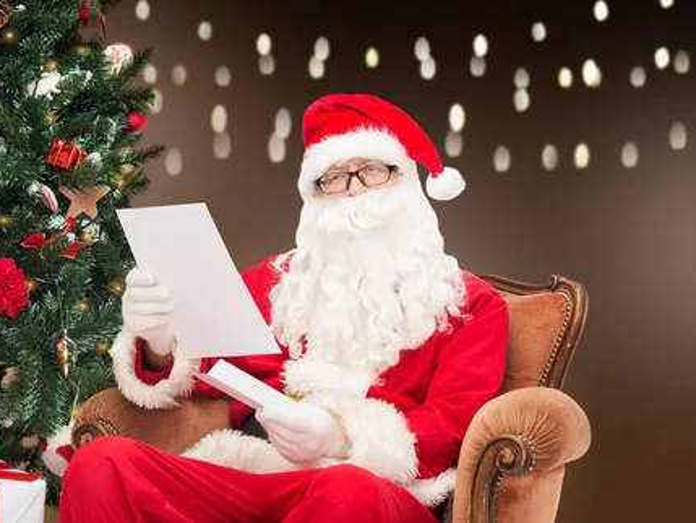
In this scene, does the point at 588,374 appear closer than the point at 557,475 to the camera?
No

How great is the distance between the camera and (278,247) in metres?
4.31

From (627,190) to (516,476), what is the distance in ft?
6.86

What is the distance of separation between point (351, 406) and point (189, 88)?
7.14ft

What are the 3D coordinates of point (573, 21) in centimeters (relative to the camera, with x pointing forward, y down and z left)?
(421, -85, -80)

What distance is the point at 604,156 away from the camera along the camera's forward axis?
164 inches

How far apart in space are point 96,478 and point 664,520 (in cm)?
258

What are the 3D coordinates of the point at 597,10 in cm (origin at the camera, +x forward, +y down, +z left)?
(419, -88, -88)

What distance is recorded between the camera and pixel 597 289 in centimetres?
415

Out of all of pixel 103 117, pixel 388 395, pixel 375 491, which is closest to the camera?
pixel 375 491

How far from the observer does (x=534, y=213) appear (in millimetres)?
4224

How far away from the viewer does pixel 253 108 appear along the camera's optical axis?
433cm

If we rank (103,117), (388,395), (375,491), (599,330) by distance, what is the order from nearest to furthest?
(375,491) → (388,395) → (103,117) → (599,330)

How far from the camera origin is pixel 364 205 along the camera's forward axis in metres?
2.76

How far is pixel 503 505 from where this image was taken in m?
2.28

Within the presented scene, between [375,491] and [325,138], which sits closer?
[375,491]

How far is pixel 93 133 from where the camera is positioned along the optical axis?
3234 millimetres

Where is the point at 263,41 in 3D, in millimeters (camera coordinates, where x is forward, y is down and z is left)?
(4334, -810, 311)

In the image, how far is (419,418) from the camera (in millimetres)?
2460

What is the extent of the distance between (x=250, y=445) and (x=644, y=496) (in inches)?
80.7

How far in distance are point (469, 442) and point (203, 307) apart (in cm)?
59

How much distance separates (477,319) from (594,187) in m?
1.69

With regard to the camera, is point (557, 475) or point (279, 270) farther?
point (279, 270)
